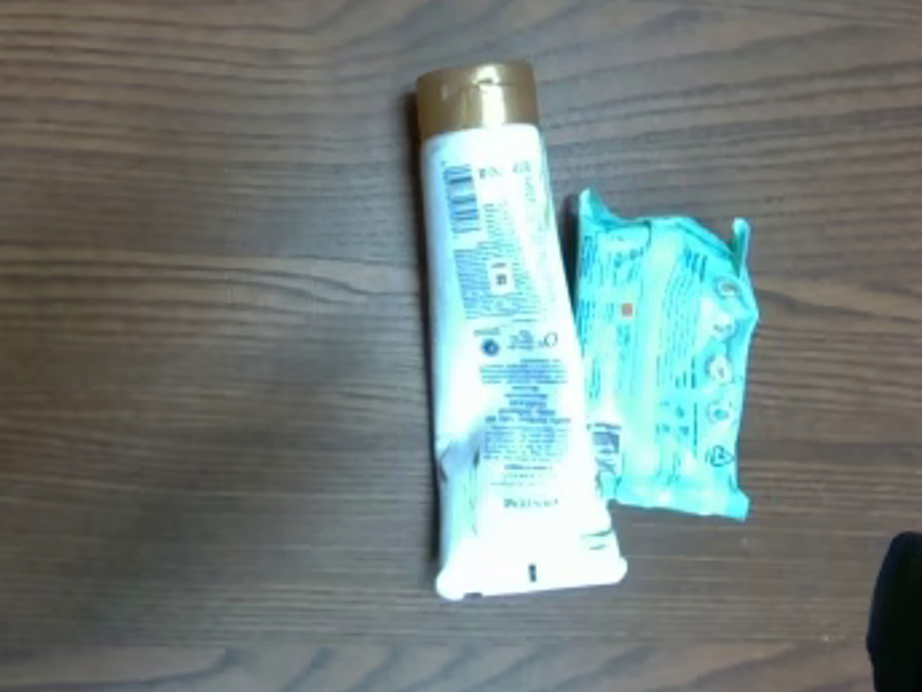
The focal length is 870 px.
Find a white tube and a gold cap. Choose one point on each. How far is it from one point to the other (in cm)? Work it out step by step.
White tube: at (523, 521), depth ≈ 33.9 cm
Gold cap: at (483, 95), depth ≈ 33.1 cm
Gap in the image plane ≈ 16.5 cm
Depth gap = 33.9 - 33.1 = 0.8 cm
Total distance = √(gap in the image plane² + depth gap²) = √(16.5² + 0.8²) = 16.5 cm
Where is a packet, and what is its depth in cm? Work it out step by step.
Position in the image: (668, 312)
Opposite edges: (667, 218), (667, 508)
Size in the image = 508 - 218 = 290 px
Physical size ≈ 11.8 cm
Depth = focal length · physical size / size in the image = 870 · 11.8 / 290 = 35.4 cm
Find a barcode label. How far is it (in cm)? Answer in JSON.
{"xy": [459, 178], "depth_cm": 33.2}
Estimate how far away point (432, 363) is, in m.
0.368
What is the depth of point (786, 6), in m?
0.395
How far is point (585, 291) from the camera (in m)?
0.355
